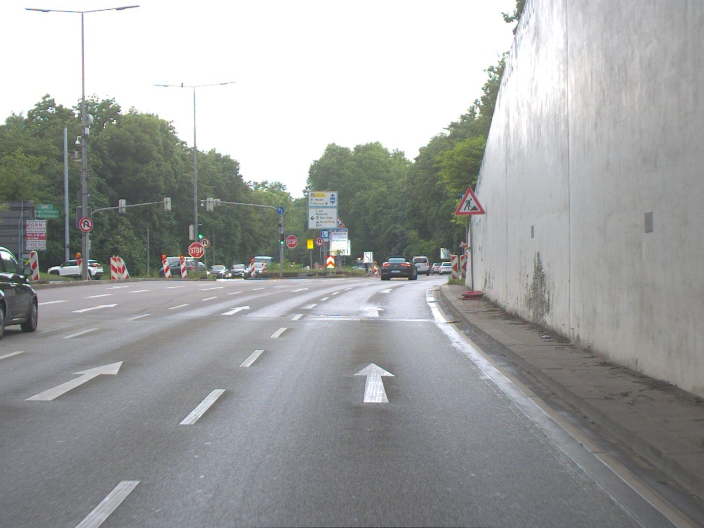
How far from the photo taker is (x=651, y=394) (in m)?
14.0

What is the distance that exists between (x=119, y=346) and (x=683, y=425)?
10643 millimetres

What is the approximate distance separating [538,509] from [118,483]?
8.58 feet

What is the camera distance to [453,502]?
8844 millimetres

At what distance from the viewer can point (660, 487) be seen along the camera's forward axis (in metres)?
9.69

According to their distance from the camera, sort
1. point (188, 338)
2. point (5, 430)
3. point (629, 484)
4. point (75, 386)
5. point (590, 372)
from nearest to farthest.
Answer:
point (629, 484), point (5, 430), point (75, 386), point (590, 372), point (188, 338)

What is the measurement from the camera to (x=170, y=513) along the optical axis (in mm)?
8313

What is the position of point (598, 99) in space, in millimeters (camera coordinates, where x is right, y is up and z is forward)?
(3280, 2176, 20073)

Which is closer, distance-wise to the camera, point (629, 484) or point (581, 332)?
point (629, 484)

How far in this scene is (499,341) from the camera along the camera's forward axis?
23.4 metres

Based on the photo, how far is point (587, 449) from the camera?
11.2 metres

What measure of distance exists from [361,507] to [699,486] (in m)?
2.16

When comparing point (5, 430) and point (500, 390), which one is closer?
point (5, 430)

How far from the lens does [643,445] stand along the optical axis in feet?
36.2

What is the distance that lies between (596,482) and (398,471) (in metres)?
1.30

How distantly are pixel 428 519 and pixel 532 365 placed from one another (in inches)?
413

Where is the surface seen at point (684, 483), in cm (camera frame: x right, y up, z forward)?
(212, -139, 959)

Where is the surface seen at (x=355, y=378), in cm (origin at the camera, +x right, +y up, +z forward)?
(4, -125, 1669)

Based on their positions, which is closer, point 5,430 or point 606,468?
point 606,468

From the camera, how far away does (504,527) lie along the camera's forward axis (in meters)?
8.09

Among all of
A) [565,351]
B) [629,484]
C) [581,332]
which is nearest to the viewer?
[629,484]

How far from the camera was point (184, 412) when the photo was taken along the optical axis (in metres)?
13.2

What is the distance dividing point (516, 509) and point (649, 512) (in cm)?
76
